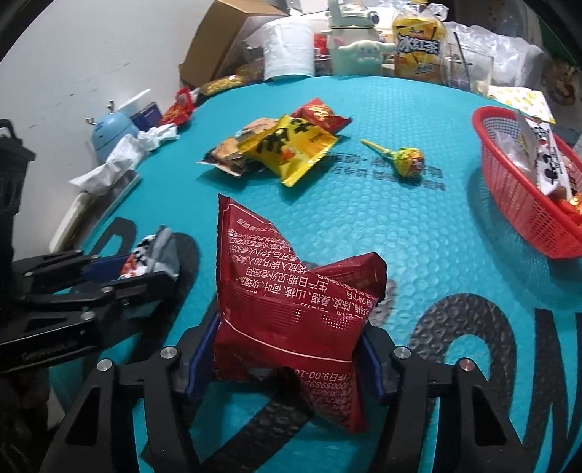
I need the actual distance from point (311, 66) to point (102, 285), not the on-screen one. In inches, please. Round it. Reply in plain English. Between point (311, 66) and point (102, 285), the distance is 17 inches.
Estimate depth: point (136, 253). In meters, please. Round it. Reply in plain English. In this image, the depth of point (136, 253) is roughly 0.14 meters.
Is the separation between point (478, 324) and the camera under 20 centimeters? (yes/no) Yes.
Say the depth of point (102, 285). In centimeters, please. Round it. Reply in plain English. Measured from the camera, point (102, 285) is 10 centimeters away.
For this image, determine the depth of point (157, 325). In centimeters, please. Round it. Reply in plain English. From where the picture was taken, point (157, 325) is about 14 centimeters away.
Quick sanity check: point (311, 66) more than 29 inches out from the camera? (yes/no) No.
